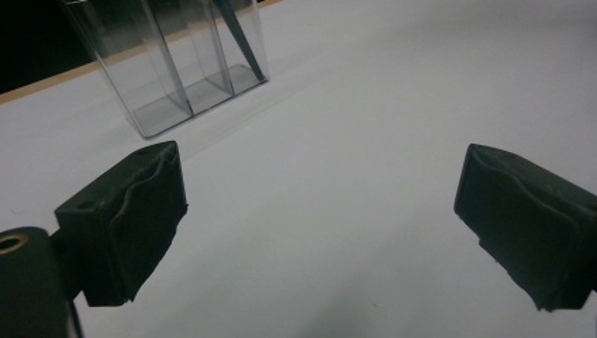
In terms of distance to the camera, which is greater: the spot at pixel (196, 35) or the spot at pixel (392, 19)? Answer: the spot at pixel (392, 19)
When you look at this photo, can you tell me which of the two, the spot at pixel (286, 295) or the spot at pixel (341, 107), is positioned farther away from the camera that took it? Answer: the spot at pixel (341, 107)
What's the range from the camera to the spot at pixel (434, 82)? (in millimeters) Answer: 268 mm
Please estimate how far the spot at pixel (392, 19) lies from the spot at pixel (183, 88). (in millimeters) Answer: 290 mm
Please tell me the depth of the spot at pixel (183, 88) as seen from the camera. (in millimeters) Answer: 240 mm
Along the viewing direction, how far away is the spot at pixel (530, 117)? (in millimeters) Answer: 219 mm
